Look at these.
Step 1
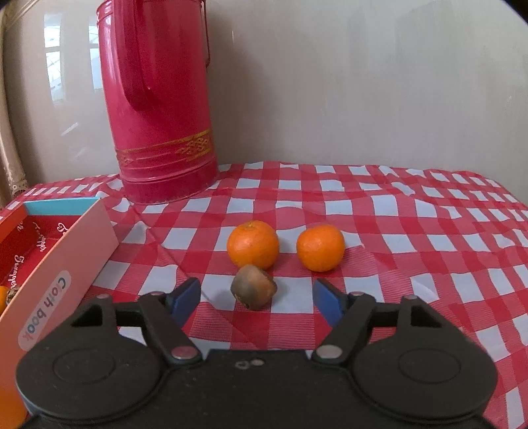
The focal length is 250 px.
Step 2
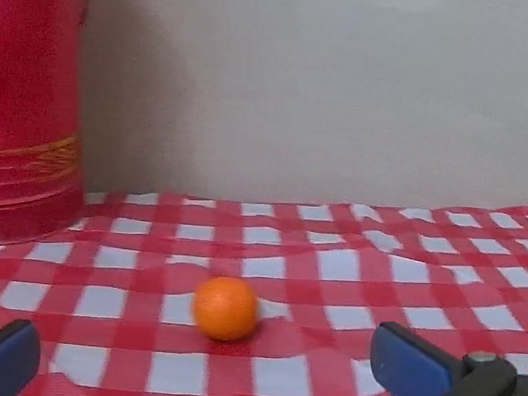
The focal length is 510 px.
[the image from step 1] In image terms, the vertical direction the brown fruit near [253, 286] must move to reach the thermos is up.
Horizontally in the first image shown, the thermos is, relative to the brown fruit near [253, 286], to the left.
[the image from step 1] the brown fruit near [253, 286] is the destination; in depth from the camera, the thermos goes closer
